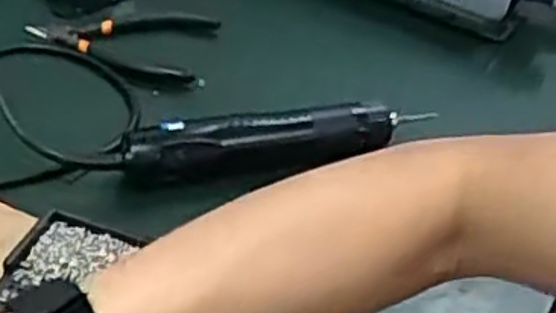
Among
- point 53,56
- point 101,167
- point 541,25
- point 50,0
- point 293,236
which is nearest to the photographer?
point 293,236

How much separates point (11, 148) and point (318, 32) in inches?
12.48

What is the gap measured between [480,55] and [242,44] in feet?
0.698

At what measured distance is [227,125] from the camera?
615 mm

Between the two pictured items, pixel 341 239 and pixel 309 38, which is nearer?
pixel 341 239

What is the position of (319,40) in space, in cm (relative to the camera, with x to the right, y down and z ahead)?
(3.6, -10.1, 78.9)

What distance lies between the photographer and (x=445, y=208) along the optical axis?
0.357 m

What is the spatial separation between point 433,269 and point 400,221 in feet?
0.110

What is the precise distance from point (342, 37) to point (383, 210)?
46.3cm

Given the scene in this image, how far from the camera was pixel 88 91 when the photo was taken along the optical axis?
682 mm

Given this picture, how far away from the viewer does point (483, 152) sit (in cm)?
37.2

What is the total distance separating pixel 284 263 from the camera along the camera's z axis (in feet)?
1.139

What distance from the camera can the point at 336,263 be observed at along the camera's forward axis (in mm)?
353

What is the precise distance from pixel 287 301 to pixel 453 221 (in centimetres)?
7.4

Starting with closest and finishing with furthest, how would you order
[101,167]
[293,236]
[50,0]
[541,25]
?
[293,236] → [101,167] → [50,0] → [541,25]

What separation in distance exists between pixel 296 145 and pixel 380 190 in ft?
0.930

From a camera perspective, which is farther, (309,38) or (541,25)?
(541,25)

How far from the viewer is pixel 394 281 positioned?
14.52 inches

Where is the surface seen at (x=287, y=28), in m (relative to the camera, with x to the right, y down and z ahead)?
(0.008, -0.111, 0.786)

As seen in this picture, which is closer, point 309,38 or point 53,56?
point 53,56

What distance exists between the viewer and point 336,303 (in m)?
0.362

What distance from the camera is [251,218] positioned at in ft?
1.172

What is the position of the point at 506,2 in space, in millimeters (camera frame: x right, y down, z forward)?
(200, -135, 800)
